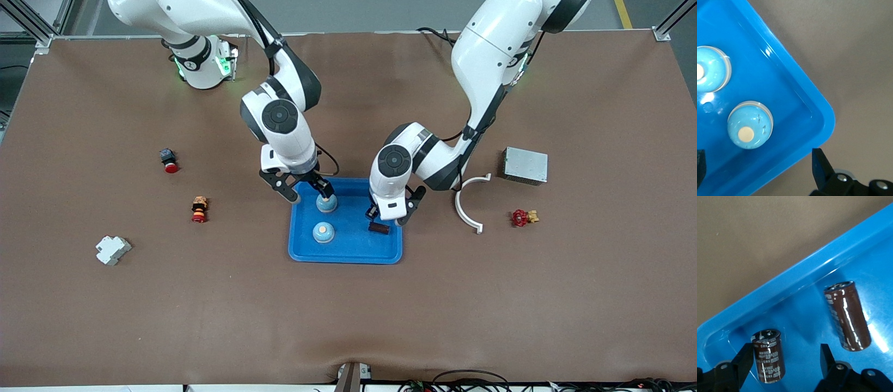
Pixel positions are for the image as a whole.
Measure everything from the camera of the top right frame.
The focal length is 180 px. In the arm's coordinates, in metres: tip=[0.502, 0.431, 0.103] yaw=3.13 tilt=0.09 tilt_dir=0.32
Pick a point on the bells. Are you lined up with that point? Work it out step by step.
Bells: pixel (750, 125)
Going straight down, the gripper lands at: (766, 125)
Gap right in the image ≈ -0.019 m
Gap up in the image ≈ 0.003 m
Image right, in the arm's axes = (cos(yaw), sin(yaw)) = (cos(3.13), sin(3.13)) = (-1.000, 0.012)
Image up, in the arm's axes = (-sin(yaw), cos(yaw)) = (-0.012, -1.000)
Move = gap right × image right + gap up × image up = -0.019 × (-1.000, 0.012) + 0.003 × (-0.012, -1.000) = (0.019, -0.003) m
Target = tip + move = (0.502, 0.431) + (0.019, -0.003) = (0.521, 0.428) m
Length of the move = √(0.019² + (-0.003)²) = 0.019 m
Lined up (within 0.02 m)? 0.019 < 0.02, so yes
